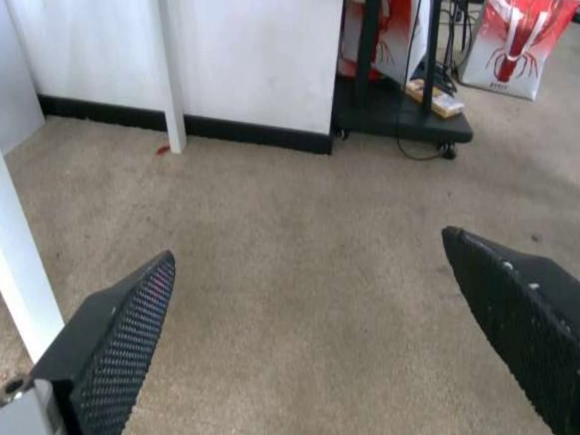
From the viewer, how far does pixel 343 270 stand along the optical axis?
657 millimetres

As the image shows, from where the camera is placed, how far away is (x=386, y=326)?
22.86 inches

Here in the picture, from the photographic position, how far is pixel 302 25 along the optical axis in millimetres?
783

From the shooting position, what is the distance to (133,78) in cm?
89.4

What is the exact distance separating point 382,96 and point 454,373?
2.278ft

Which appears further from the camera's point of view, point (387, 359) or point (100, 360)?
point (387, 359)

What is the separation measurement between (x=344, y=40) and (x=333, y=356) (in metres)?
0.836

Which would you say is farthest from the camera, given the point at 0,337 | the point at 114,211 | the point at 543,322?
the point at 114,211

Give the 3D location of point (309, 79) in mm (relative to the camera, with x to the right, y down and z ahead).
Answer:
(51, -268, 844)

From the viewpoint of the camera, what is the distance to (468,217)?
2.634 feet

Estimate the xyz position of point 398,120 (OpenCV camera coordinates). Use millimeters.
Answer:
(314, -210, 944)

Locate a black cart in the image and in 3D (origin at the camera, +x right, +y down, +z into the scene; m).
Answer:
(399, 112), at (0.326, -0.233, 0.972)

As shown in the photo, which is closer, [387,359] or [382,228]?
[387,359]

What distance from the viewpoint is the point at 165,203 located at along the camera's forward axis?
74.5 centimetres

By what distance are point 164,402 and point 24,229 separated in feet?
0.898

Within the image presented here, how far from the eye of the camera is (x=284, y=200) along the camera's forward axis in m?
0.785

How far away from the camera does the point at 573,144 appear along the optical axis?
3.603 feet

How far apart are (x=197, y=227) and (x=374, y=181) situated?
0.466 meters
